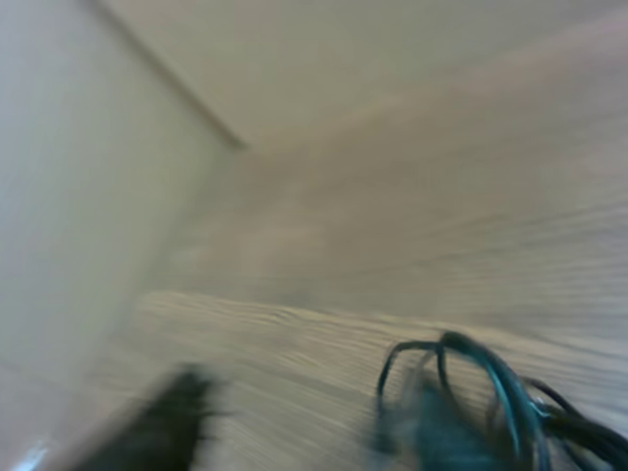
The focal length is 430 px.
Seen from the camera, pixel (x=525, y=245) lies at a depth of 336 mm.
Pixel (x=510, y=393) has a depth from the camera of 277 mm.
Between pixel (x=261, y=385) and pixel (x=8, y=440), the one closer to the camera is pixel (x=261, y=385).
